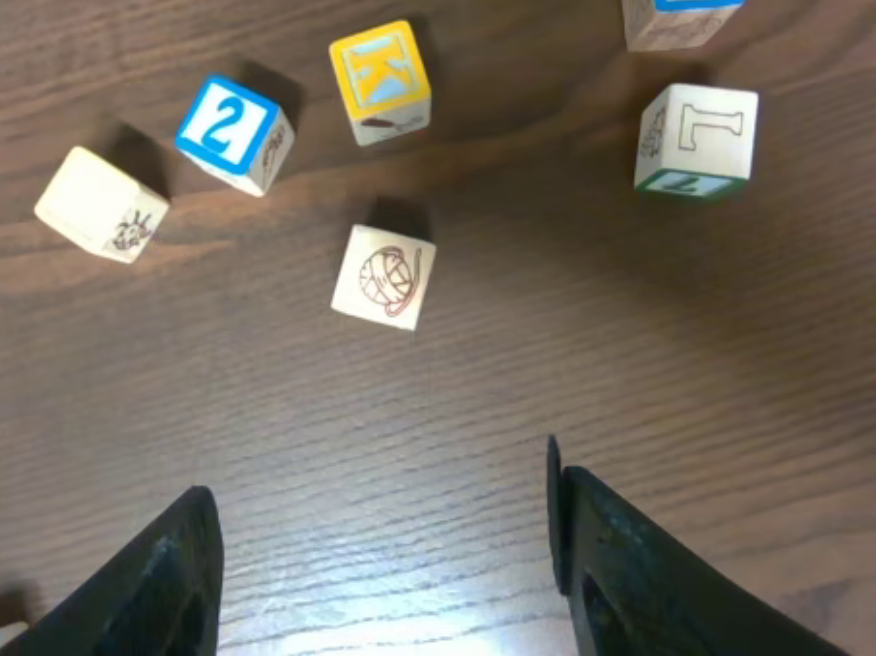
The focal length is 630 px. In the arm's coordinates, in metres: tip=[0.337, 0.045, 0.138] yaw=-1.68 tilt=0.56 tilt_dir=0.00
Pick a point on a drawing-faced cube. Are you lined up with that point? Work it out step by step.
Drawing-faced cube: pixel (697, 130)
Where the gripper would land: (398, 444)
Gap right in the image ≈ 0.104 m
Gap up in the image ≈ 0.110 m
Image right, in the arm's axes = (cos(yaw), sin(yaw)) = (cos(-1.68), sin(-1.68)) = (-0.109, -0.994)
Image up, in the arm's axes = (-sin(yaw), cos(yaw)) = (0.994, -0.109)
Move = gap right * image right + gap up * image up = 0.104 * (-0.109, -0.994) + 0.110 * (0.994, -0.109) = (0.098, -0.115) m
New position = tip + move = (0.337, 0.045) + (0.098, -0.115) = (0.435, -0.070) m
Length of the move = sqrt(0.098^2 + (-0.115)^2) = 0.151 m
Lined up (within 0.02 m)? 0.151 >= 0.02, so no
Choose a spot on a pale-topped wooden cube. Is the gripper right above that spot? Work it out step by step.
Pale-topped wooden cube: pixel (99, 208)
Where the gripper would land: (398, 444)
Gap right in the image ≈ -0.106 m
Gap up in the image ≈ 0.085 m
Image right, in the arm's axes = (cos(yaw), sin(yaw)) = (cos(-1.68), sin(-1.68)) = (-0.109, -0.994)
Image up, in the arm's axes = (-sin(yaw), cos(yaw)) = (0.994, -0.109)
Move = gap right * image right + gap up * image up = -0.106 * (-0.109, -0.994) + 0.085 * (0.994, -0.109) = (0.096, 0.096) m
New position = tip + move = (0.337, 0.045) + (0.096, 0.096) = (0.433, 0.141) m
Length of the move = sqrt(0.096^2 + 0.096^2) = 0.136 m
Lined up (within 0.02 m)? 0.136 >= 0.02, so no
